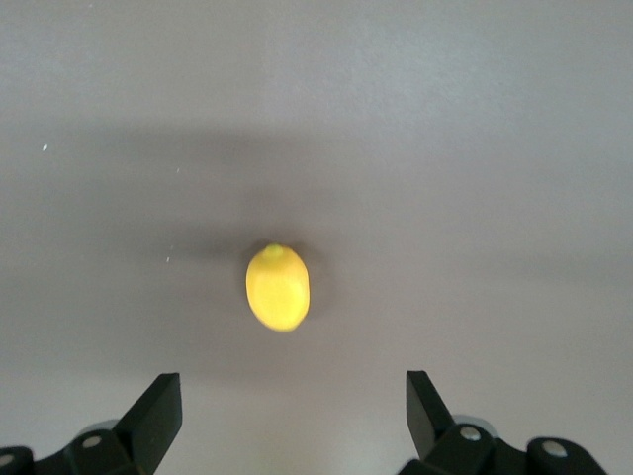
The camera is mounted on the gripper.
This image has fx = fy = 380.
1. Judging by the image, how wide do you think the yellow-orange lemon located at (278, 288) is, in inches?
Somewhere near 2.4 inches.
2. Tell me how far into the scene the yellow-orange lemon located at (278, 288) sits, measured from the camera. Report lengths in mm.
The yellow-orange lemon located at (278, 288) sits about 360 millimeters away.
